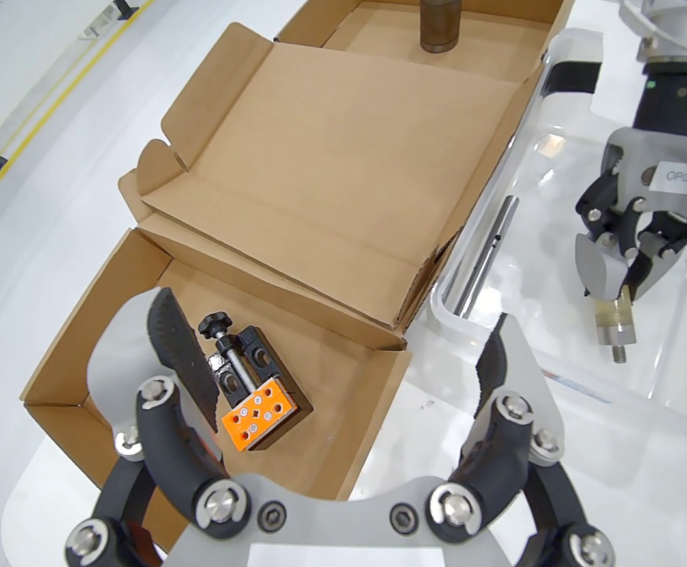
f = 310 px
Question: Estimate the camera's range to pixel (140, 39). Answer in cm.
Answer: About 193.1 cm

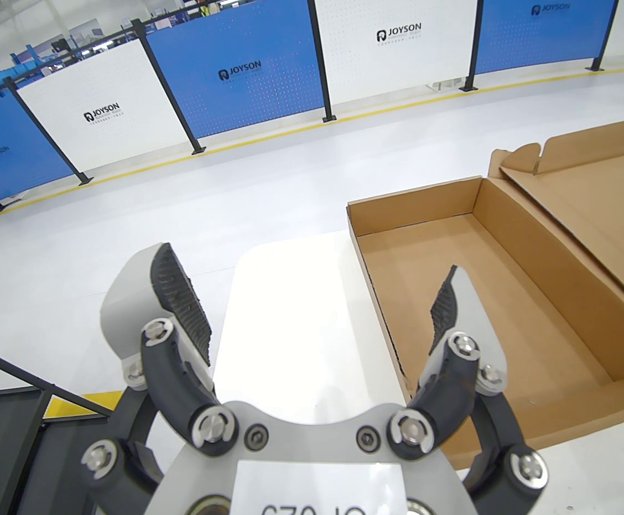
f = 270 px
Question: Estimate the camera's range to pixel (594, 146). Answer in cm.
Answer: About 37.6 cm

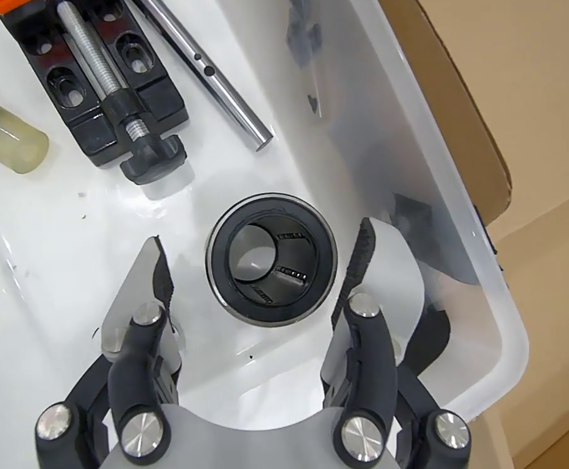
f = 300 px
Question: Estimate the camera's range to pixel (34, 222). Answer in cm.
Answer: About 15.4 cm

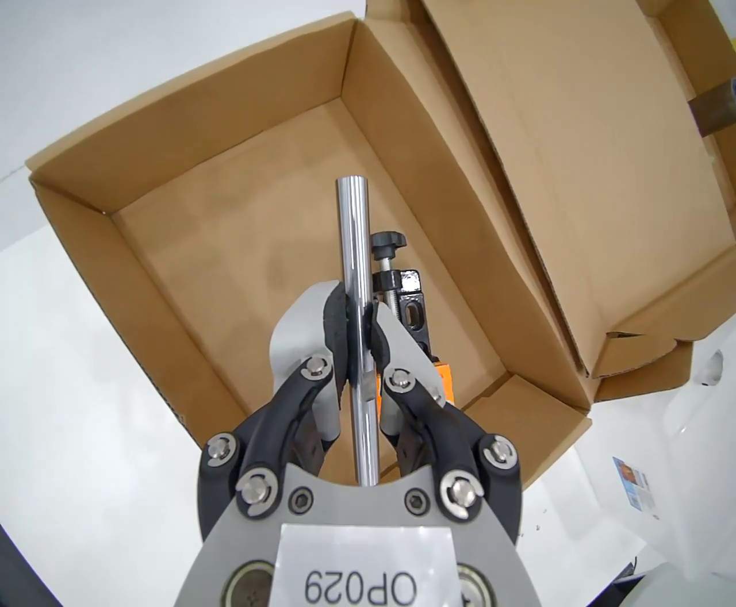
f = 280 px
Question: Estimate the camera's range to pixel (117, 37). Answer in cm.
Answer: About 19.4 cm

